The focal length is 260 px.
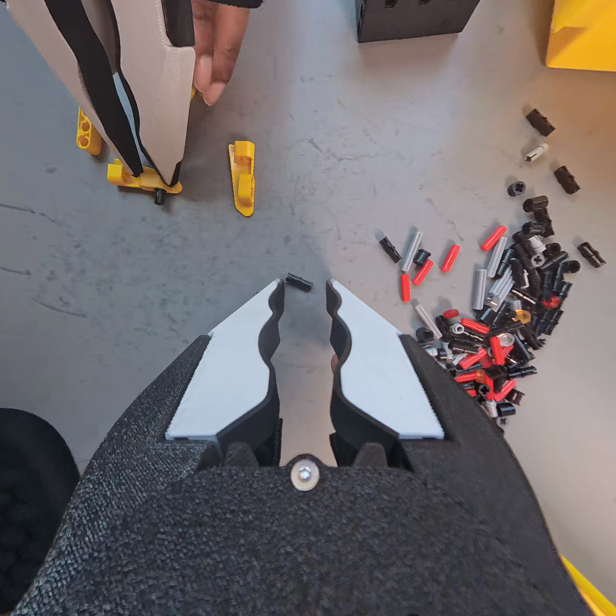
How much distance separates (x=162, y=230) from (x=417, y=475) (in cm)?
17.0

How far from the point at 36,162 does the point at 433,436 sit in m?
0.24

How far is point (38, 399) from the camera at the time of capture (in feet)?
0.54

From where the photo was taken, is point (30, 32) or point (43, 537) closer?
point (30, 32)

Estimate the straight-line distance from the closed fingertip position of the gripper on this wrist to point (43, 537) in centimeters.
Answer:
21.8

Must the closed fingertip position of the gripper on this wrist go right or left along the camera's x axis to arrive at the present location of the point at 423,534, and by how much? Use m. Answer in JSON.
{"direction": "right", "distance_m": 0.020}

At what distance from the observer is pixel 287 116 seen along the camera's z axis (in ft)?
0.48

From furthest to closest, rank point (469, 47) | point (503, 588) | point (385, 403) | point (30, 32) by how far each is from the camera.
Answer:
point (469, 47) > point (30, 32) > point (385, 403) > point (503, 588)

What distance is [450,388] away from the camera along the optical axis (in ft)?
0.25

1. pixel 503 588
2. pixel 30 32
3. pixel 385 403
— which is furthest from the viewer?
pixel 30 32

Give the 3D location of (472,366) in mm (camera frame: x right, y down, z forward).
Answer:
(98, 35, 154)

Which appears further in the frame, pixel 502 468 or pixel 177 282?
pixel 177 282

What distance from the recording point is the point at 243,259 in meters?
0.16

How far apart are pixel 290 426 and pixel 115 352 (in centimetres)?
12.0

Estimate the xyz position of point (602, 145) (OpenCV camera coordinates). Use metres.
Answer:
(0.166, -0.091, 0.145)

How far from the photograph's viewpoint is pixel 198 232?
155 millimetres

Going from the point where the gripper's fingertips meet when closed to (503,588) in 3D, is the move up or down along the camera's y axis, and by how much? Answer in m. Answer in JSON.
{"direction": "down", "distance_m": 0.056}

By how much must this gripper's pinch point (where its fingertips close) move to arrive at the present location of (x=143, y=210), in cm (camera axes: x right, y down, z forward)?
(-9.8, -4.4, 0.1)

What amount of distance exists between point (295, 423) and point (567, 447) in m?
0.17

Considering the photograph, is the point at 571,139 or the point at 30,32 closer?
the point at 30,32

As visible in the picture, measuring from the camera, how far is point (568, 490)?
0.539 ft

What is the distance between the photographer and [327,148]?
149mm

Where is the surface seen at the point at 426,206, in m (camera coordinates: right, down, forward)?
(0.069, -0.059, 0.151)

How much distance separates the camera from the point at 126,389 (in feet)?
0.54

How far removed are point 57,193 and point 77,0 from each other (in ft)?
0.31

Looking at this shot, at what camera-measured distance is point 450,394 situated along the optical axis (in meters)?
0.07

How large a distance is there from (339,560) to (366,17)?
0.677 feet
